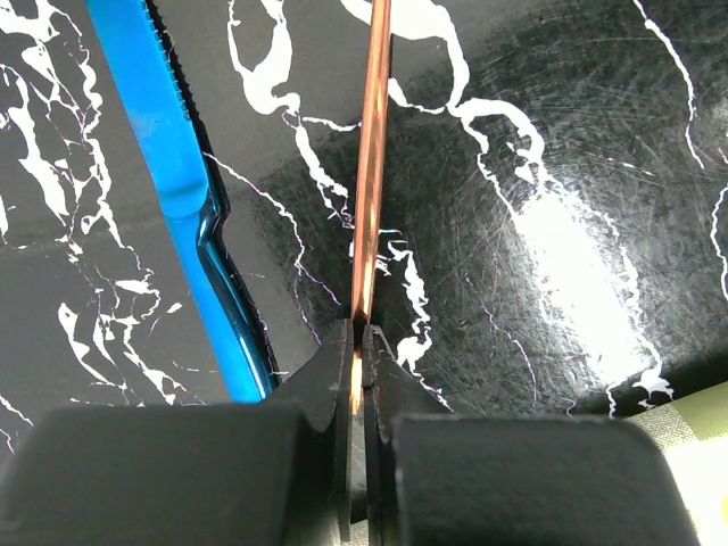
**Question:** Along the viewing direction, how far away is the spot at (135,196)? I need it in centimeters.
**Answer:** Around 15.2cm.

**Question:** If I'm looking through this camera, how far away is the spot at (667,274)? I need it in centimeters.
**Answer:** Around 13.8cm.

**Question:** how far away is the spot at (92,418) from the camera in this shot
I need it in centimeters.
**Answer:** Around 3.4cm.

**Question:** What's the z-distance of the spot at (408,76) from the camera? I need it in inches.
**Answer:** Around 5.2in.

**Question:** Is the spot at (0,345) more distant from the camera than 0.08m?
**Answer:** Yes.

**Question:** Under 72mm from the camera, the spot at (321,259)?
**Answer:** No.

